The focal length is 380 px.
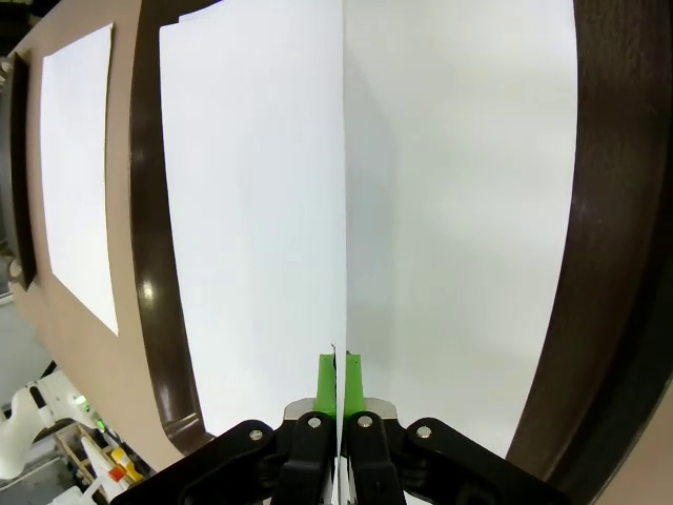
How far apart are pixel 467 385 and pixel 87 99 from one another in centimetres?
37.7

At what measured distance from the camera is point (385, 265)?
16.3cm

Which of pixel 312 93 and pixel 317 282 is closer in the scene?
pixel 312 93

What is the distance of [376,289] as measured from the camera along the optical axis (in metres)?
0.169

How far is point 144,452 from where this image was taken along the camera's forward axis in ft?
1.358

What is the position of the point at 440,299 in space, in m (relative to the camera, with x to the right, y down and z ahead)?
(0.042, 0.015, 0.154)

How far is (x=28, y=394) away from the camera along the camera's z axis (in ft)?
2.082

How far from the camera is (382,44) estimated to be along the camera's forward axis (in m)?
0.138

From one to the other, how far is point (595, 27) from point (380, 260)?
13.2 cm

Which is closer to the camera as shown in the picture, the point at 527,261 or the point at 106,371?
the point at 527,261

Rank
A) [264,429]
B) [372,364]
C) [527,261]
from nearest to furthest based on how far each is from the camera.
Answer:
[264,429] < [527,261] < [372,364]

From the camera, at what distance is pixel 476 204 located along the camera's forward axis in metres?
0.137

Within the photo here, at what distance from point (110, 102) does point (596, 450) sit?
39.0 cm

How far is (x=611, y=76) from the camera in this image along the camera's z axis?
0.317ft

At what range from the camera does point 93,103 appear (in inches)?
10.73

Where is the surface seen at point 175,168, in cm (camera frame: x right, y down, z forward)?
(-10.1, -5.9, 21.6)

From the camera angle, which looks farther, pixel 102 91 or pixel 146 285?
pixel 102 91

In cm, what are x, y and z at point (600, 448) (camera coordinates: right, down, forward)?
(11.0, 7.8, 11.9)

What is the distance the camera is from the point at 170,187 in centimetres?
22.2

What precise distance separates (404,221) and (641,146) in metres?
0.100

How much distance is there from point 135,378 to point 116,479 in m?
0.669

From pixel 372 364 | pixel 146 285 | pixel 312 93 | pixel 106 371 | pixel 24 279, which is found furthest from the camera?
pixel 24 279

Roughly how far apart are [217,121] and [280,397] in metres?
0.166
